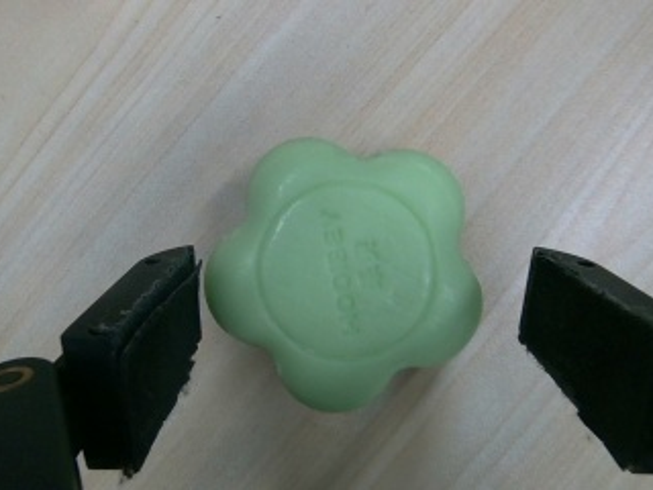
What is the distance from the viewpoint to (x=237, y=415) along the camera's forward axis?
0.132 metres

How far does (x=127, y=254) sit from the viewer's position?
0.437 ft

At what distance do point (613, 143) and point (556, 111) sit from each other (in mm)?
20

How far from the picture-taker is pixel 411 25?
0.134m

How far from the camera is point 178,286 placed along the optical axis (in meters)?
0.088

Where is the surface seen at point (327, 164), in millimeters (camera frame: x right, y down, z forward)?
(0, -18, 100)

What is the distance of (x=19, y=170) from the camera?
0.442 ft

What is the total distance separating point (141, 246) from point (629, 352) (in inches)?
4.83

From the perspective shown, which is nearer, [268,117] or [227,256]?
[227,256]

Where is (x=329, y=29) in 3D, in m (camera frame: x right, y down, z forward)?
(0.001, -0.066, 0.134)

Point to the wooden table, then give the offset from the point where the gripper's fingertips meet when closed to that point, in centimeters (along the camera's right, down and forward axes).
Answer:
(43, 123), offset (-9.6, -4.5, 2.1)

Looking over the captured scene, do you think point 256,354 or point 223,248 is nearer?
point 223,248

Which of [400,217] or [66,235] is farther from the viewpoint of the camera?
[66,235]

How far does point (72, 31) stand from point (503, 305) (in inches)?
6.13

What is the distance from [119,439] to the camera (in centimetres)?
6.7

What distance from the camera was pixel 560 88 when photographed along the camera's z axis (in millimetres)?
133

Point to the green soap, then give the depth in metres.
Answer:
(345, 272), 0.096 metres

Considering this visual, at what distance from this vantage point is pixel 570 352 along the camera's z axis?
8.2 cm

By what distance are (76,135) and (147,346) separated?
93mm
